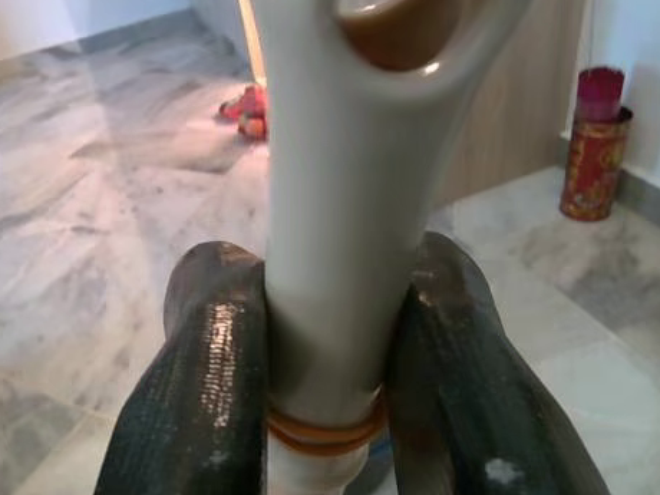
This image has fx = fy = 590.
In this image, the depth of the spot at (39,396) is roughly 107cm.
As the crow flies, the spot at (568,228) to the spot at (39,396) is 112cm.
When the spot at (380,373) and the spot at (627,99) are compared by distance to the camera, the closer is the spot at (380,373).
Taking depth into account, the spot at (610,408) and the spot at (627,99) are 63cm apart.
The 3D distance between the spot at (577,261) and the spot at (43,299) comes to 114cm.
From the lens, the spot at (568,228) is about 128cm away.
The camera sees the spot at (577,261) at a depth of 120cm.
